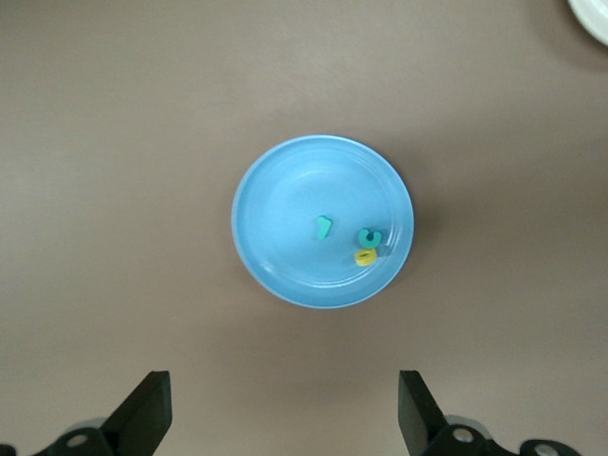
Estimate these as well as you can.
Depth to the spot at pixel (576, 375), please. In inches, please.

18.2 inches

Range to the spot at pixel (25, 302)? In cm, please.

52.1 centimeters

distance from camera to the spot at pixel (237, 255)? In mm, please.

468 millimeters

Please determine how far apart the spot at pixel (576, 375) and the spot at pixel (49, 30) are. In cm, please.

72.3 centimeters

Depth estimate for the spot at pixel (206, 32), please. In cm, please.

39.9 centimeters

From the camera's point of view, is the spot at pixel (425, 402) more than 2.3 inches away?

Yes

